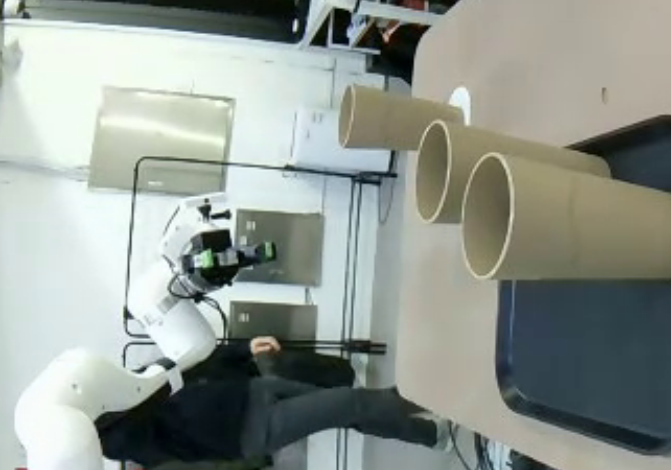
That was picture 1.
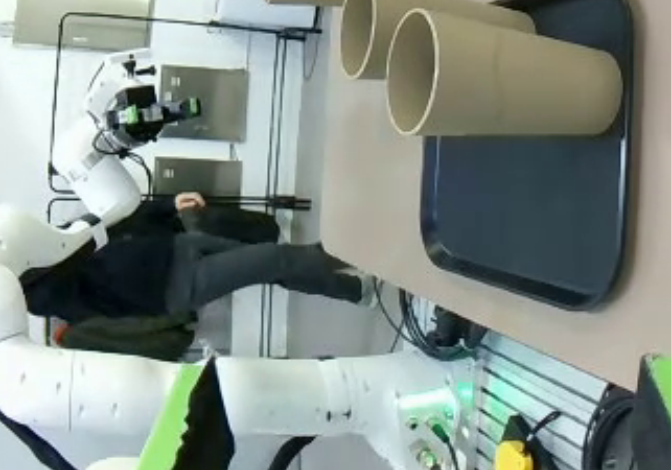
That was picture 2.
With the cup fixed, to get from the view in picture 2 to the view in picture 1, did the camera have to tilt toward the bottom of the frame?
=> no
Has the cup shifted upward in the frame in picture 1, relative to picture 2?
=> no
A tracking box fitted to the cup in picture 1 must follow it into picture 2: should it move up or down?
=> up
